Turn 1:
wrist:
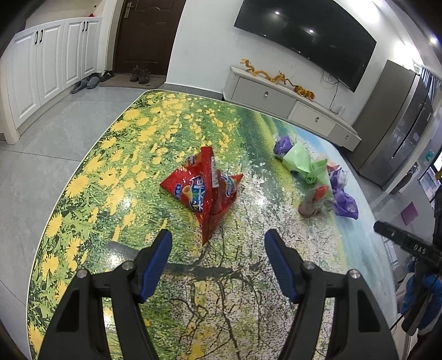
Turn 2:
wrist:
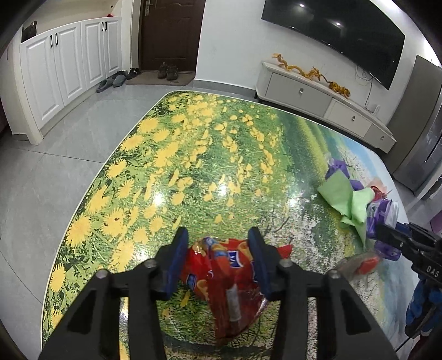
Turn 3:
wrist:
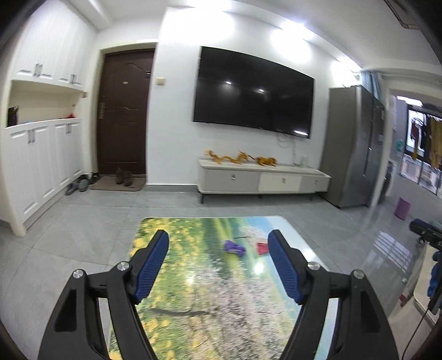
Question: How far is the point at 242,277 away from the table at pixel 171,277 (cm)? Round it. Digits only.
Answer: 18

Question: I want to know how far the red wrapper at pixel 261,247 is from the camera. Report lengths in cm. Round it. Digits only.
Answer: 48

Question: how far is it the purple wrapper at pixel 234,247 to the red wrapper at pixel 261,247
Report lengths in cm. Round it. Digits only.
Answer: 9

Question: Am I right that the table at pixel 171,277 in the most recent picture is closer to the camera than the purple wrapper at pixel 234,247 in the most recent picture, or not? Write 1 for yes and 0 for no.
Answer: 1

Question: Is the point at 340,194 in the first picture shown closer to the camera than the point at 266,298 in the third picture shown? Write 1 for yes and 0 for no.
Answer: 1

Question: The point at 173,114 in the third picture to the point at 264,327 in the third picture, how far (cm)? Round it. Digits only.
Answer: 185

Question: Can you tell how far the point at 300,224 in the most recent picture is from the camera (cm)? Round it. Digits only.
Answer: 154

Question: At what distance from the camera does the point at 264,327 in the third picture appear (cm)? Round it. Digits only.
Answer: 25

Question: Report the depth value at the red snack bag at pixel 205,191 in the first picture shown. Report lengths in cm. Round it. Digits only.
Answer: 13

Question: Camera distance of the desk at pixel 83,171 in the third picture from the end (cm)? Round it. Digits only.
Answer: 16

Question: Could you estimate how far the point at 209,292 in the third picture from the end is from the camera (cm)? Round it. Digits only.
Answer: 12

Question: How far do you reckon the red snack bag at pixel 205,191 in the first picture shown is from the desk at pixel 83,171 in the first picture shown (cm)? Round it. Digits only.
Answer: 16

